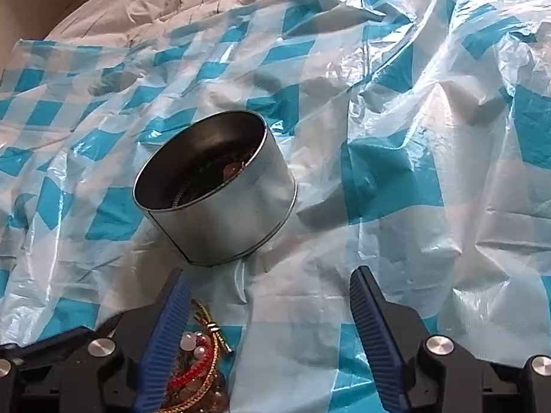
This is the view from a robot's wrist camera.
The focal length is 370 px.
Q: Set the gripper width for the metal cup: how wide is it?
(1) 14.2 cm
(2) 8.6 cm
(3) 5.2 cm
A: 2
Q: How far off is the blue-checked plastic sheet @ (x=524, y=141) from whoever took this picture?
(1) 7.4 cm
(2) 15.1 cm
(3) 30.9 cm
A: 2
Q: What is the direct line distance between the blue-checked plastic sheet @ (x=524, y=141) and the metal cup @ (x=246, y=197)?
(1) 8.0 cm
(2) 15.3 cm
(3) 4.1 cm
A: 2
